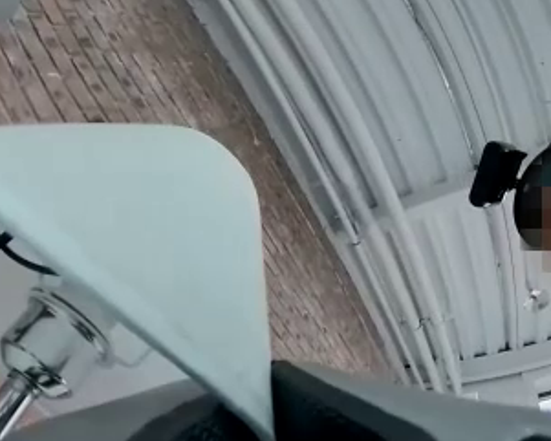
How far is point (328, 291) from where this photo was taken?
1429mm

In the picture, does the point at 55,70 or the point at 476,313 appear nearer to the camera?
the point at 55,70

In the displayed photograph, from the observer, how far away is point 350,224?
1.554 metres

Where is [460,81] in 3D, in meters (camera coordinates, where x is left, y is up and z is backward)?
(-1.056, 0.798, -1.335)

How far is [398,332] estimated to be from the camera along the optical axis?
181.8 centimetres

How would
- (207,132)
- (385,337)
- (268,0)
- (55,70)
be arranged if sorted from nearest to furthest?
(55,70)
(207,132)
(268,0)
(385,337)

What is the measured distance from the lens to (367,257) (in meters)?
1.623

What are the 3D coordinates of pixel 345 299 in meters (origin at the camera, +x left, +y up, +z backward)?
(-0.413, -0.464, -1.577)

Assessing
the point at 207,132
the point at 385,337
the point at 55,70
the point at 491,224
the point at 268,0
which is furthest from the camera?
the point at 385,337

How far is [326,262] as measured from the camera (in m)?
1.532

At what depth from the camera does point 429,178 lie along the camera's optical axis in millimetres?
1660

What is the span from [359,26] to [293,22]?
49.9 centimetres

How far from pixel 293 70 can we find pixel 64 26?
0.969 meters

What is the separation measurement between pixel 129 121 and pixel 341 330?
1.363 m

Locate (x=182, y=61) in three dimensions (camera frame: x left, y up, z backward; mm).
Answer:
(384, 668, -1033)

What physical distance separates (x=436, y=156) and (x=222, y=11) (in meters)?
1.523

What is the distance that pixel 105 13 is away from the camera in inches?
29.53

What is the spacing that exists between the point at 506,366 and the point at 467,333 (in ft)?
1.756

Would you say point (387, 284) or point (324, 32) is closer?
point (324, 32)

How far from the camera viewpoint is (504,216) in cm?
157.5

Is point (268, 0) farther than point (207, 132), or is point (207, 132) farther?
point (268, 0)

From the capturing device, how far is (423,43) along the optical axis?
1311mm

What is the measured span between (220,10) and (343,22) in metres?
0.698
